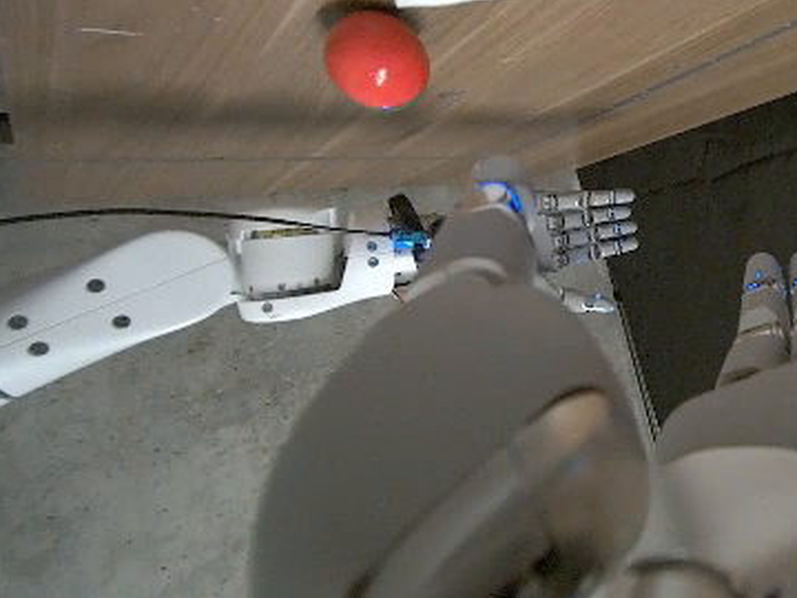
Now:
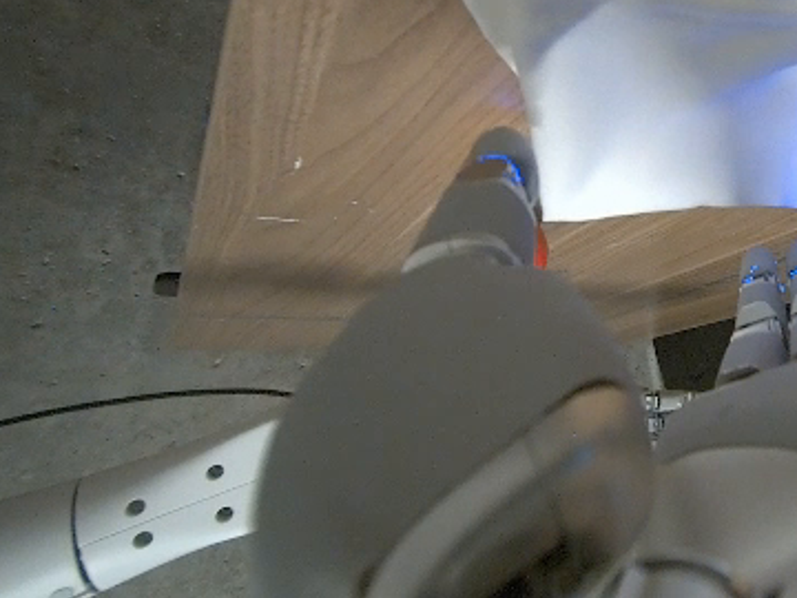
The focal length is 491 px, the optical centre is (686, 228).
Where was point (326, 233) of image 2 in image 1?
[173, 50]
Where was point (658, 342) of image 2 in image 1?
[581, 172]
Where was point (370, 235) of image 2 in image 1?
[228, 52]
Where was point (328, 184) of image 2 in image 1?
out of view
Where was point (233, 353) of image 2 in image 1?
[111, 205]
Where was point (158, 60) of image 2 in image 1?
out of view
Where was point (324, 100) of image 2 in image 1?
out of view
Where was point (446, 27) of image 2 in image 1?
out of view
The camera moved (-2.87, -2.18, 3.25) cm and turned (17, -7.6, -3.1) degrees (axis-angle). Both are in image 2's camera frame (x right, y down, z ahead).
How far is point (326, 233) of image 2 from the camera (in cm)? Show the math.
Match in image 1: (173, 50)
Lens distortion: small, but non-square pixels can throw off triangulation
Depth ≈ 33.9 cm
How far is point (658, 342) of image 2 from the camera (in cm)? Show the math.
Match in image 1: (581, 172)
Lens distortion: small, but non-square pixels can throw off triangulation
Depth ≈ 118.4 cm
